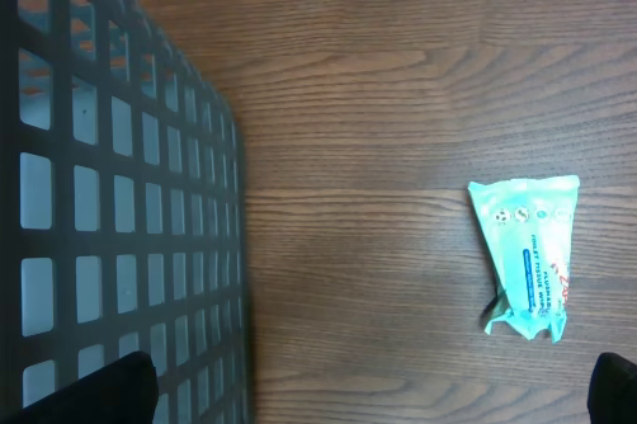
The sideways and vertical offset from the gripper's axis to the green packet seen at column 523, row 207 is 4.9 inches right and 2.2 inches down.
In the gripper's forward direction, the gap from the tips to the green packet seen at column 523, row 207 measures 9.1 inches.
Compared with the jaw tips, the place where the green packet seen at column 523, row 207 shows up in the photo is higher.
